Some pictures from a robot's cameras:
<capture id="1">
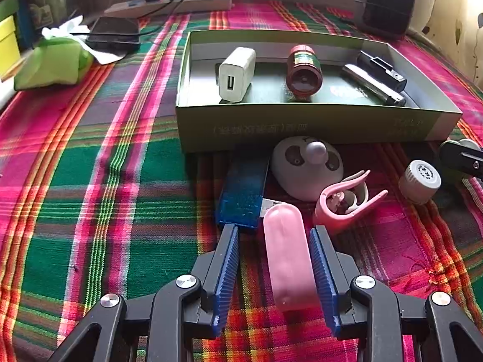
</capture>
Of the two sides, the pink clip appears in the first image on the right.
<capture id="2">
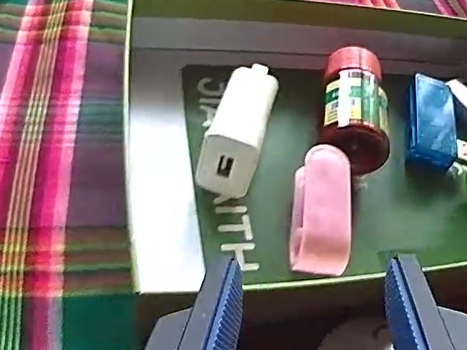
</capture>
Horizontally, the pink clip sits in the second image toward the right.
